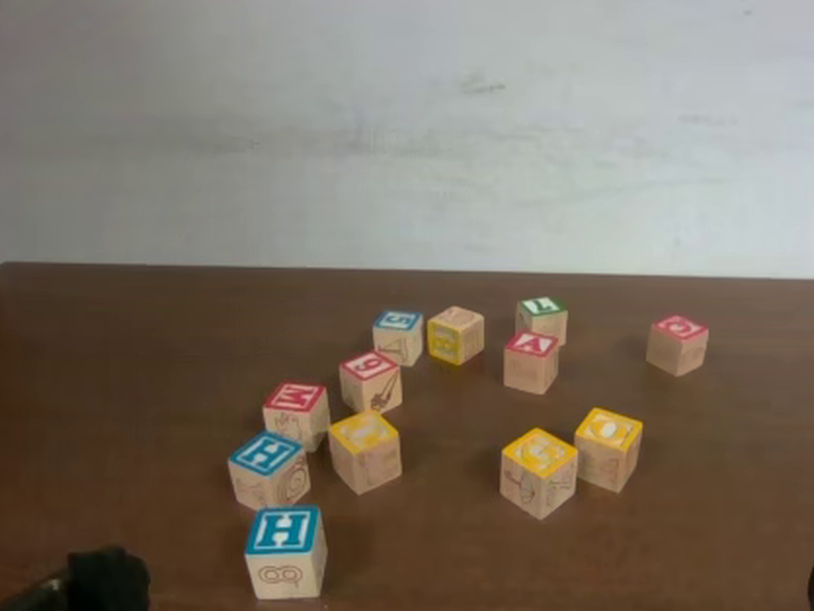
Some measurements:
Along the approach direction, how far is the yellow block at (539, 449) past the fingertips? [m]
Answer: 0.210 meters
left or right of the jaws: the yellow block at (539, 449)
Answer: right
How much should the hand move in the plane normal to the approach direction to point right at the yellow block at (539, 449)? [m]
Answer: right: 0.042 meters, down: 0.123 meters
